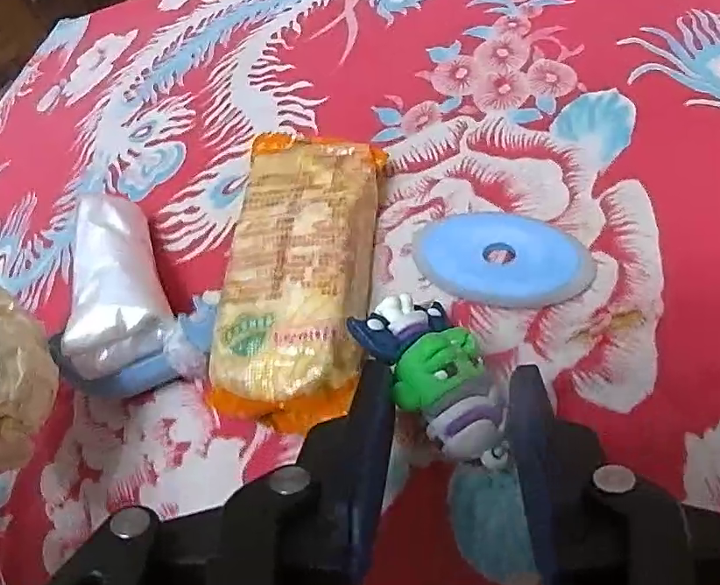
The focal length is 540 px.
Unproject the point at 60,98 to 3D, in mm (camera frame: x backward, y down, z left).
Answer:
(-310, -123, 210)

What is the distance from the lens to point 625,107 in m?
0.163

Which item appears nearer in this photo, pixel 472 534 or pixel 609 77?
pixel 472 534

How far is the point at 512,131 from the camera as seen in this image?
17.3 cm

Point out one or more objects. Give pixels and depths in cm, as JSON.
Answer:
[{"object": "blue disc", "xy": [502, 261], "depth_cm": 15.1}, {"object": "orange cracker packet", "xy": [300, 274], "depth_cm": 14.6}, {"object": "silvery wrapper", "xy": [116, 292], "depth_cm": 15.6}]

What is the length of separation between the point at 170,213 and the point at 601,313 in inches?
6.52

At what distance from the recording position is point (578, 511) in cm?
7.3

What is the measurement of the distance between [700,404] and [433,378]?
0.226 ft

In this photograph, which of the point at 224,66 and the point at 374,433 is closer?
the point at 374,433

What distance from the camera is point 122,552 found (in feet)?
0.220

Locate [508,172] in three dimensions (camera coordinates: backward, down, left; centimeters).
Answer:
(-16.6, -3.9, -4.7)

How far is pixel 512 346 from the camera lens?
5.49 inches

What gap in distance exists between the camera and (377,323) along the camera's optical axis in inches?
5.11

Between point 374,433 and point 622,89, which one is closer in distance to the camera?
point 374,433

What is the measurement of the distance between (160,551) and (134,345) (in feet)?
0.308

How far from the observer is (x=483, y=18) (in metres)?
0.209

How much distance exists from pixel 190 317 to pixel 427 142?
99 millimetres

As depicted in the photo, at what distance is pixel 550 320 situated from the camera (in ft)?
0.456
